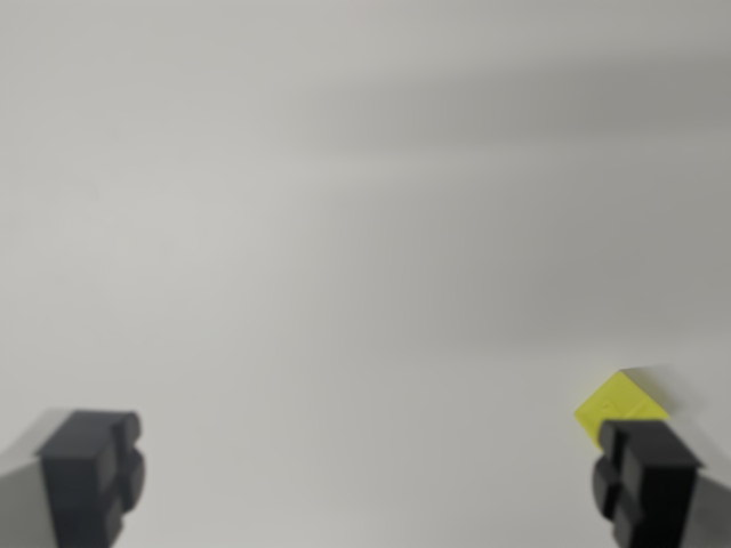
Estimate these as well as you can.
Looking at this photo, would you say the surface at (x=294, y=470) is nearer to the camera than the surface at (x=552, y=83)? No.
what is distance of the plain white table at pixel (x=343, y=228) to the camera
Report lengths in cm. Approximately 46 centimeters.
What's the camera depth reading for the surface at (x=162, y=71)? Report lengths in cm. Approximately 43 centimeters.
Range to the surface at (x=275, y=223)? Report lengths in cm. Approximately 46 centimeters.
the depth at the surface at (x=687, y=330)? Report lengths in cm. Approximately 47 centimeters.
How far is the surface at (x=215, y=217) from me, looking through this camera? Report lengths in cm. Approximately 46 centimeters.
